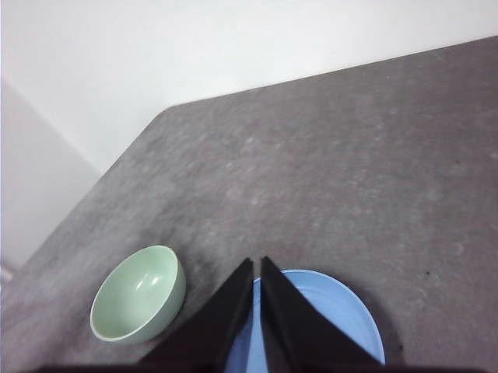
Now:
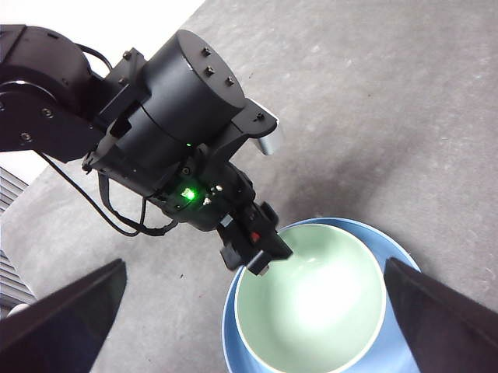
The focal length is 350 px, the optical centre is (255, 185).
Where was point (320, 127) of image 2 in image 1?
[262, 199]
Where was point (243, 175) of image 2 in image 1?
moved
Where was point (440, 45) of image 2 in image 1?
[345, 121]
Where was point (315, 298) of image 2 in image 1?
hidden
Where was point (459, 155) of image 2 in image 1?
[375, 199]
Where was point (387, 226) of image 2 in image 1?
[329, 269]
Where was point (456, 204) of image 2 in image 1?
[381, 238]
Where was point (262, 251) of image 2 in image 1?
moved
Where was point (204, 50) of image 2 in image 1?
moved
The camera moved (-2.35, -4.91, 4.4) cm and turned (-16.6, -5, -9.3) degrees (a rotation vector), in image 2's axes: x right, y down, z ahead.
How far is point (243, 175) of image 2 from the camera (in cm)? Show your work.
Same point in image 1: it moved, so can't triangulate
Estimated depth ≈ 29.1 cm
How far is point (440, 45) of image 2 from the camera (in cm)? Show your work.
Same point in image 1: (345, 121)
Lens distortion: small
With the camera's turn undone = (345, 121) rotated by (16.6, 5, 9.3) degrees = (409, 25)
Parallax in x = 409 - 440 = -31 px
Pixels from centre = 409 - 255 = 154 px
Depth = (focal length × move right - pixels from centre × move ahead) / parallax = (350 × (-2.35) - 154 × 4.4) / (-31) = (-822.5 - 677.6) / (-31) = -1500.1 / (-31) = 48.4 cm
